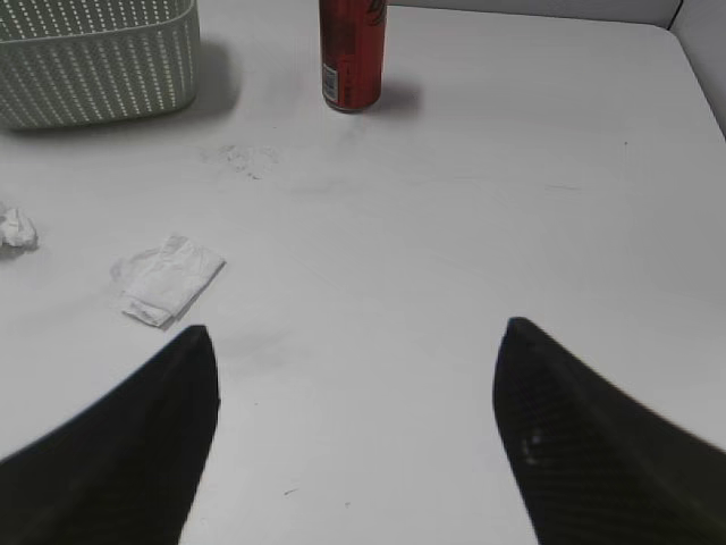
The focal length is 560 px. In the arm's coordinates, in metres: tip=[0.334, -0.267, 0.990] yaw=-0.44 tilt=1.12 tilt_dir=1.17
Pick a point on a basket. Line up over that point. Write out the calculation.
Basket: pixel (103, 63)
Going straight down, the gripper lands: below the image
Offset right in the image ≈ -0.201 m
Offset up in the image ≈ 0.332 m
Image right, in the arm's axes = (cos(yaw), sin(yaw)) = (cos(-0.44), sin(-0.44)) = (0.905, -0.426)
Image up, in the arm's axes = (-sin(yaw), cos(yaw)) = (0.426, 0.905)
Move = offset right × image right + offset up × image up = -0.201 × (0.905, -0.426) + 0.332 × (0.426, 0.905) = (-0.040, 0.386) m
Target = tip + move = (0.334, -0.267) + (-0.040, 0.386) = (0.294, 0.119) m
Length of the move = √((-0.040)² + 0.386²) = 0.388 m
Already lined up (within 0.02 m)? 0.388 ≥ 0.02, so no
